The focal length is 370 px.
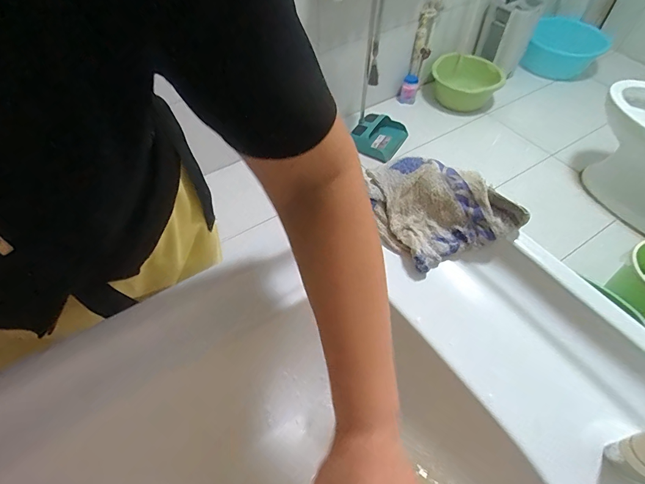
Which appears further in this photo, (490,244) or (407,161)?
(407,161)

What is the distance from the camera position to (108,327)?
408 millimetres

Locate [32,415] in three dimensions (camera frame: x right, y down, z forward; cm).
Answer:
(-28.2, 16.8, 36.0)

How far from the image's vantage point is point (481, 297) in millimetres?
401

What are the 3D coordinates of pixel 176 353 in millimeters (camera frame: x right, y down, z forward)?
(-166, 127, 422)

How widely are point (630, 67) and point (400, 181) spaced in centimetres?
251.0

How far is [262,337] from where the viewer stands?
0.427 metres

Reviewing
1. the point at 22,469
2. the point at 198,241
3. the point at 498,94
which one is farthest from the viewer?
the point at 498,94

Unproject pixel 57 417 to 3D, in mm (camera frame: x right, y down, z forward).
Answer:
(-263, 175, 369)

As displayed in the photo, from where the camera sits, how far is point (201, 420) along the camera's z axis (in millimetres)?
413

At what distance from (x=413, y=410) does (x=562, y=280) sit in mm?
198

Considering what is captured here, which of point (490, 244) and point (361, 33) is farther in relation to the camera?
point (361, 33)

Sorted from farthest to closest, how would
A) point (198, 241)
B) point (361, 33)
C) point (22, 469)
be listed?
point (361, 33) → point (198, 241) → point (22, 469)

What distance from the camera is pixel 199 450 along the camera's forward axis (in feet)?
1.324

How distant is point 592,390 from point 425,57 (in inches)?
76.91

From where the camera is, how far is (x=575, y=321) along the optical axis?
0.357 metres

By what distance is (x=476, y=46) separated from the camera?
2096 mm

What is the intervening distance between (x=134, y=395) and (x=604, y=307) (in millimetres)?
485

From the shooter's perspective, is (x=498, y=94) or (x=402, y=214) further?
(x=498, y=94)

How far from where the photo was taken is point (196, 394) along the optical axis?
420 millimetres

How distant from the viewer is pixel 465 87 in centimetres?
187.2

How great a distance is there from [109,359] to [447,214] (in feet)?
1.345

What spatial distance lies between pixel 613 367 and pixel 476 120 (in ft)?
6.069
